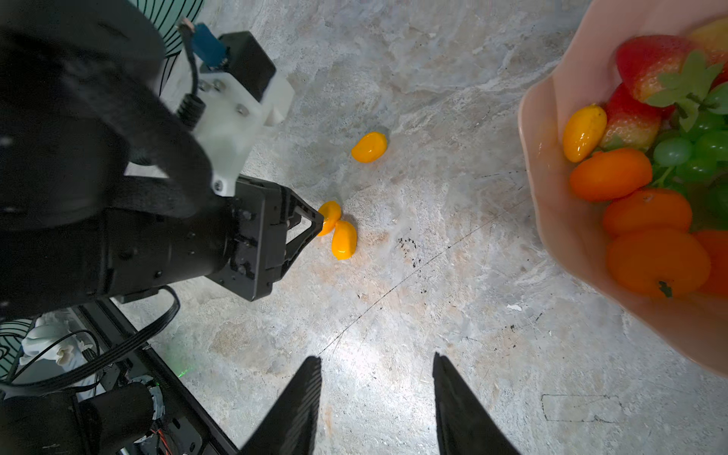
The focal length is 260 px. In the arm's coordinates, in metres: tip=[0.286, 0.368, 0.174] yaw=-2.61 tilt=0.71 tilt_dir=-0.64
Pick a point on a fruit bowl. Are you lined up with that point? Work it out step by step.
Fruit bowl: pixel (559, 93)
Going straight down, the gripper lands at: (424, 309)
Gap right in the picture ≈ 0.115 m
Gap up in the picture ≈ 0.160 m
Picture right, in the arm's axes = (cos(yaw), sin(yaw)) = (cos(-2.61), sin(-2.61)) = (-0.862, -0.507)
Picture up, in the arm's axes = (-sin(yaw), cos(yaw)) = (0.507, -0.862)
Move = gap right × picture right + gap up × picture up = 0.115 × (-0.862, -0.507) + 0.160 × (0.507, -0.862) = (-0.018, -0.196) m
New position = tip + move = (0.286, 0.368) + (-0.018, -0.196) = (0.268, 0.172) m
Length of the move = √((-0.018)² + (-0.196)²) = 0.197 m
Lined up (within 0.02 m)? 0.197 ≥ 0.02, so no
